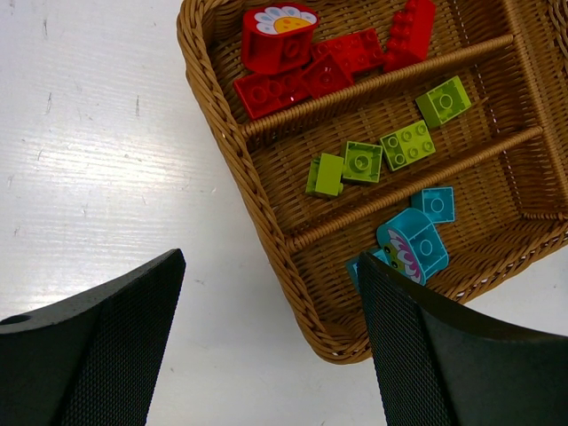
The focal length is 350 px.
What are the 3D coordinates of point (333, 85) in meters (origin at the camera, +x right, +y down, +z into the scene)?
(0.040, -0.104, 0.278)

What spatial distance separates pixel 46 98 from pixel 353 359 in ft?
1.00

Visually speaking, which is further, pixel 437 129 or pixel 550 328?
pixel 550 328

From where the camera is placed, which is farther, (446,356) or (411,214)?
(411,214)

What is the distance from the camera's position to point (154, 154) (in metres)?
0.28

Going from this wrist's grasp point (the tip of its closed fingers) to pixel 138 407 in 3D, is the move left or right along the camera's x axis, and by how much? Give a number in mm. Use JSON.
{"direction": "left", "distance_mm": 39}

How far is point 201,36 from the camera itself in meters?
0.23

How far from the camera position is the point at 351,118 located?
12.33 inches

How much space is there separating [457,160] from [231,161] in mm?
198

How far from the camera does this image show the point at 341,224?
0.832ft

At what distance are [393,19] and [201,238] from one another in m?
0.26

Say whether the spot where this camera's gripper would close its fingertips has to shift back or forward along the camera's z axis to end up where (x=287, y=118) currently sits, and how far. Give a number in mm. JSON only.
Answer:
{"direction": "forward", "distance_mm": 96}

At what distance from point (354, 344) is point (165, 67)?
26.6 cm

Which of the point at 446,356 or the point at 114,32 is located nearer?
the point at 446,356

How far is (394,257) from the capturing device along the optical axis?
301 mm

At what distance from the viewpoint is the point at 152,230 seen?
0.932 ft

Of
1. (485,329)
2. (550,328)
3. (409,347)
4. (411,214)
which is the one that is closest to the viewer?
(485,329)

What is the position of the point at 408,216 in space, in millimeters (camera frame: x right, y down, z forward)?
(108, 2, 297)

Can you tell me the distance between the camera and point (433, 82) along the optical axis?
0.32m

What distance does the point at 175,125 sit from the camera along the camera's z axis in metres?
0.29

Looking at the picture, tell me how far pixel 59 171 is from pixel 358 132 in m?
0.25

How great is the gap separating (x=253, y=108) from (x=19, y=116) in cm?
17.7

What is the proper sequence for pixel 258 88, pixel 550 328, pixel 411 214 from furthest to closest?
pixel 550 328, pixel 411 214, pixel 258 88

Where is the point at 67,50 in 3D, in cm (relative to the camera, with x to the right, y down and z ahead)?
(-16.7, -12.8, 26.7)

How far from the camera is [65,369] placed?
2.77 inches

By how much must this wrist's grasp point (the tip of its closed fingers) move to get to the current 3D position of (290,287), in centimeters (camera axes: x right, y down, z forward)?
(1.1, 3.4, 9.6)

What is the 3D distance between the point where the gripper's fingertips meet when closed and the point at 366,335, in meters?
0.16
